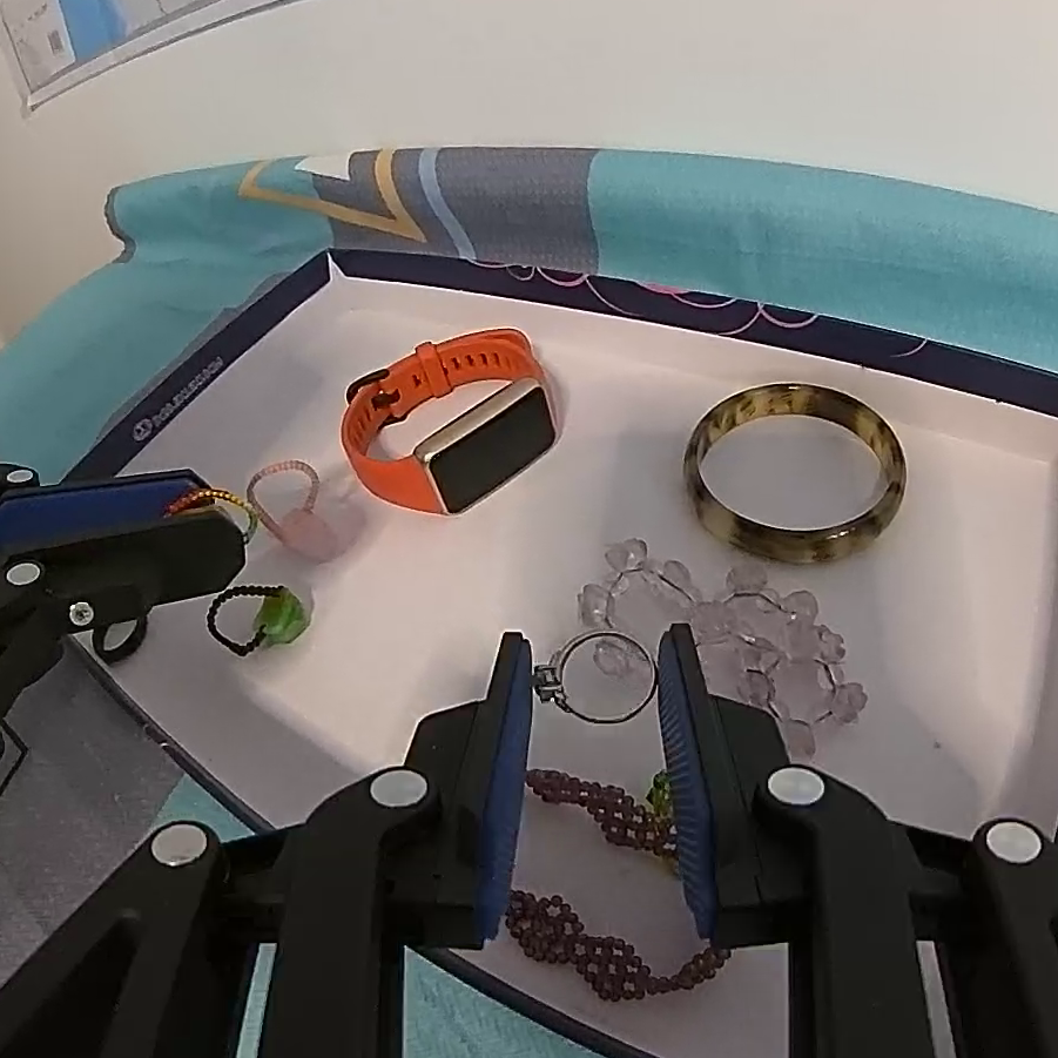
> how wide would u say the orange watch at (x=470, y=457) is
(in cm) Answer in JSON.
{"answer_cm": 6.2}
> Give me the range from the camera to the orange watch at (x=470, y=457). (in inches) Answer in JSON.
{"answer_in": 7.7}
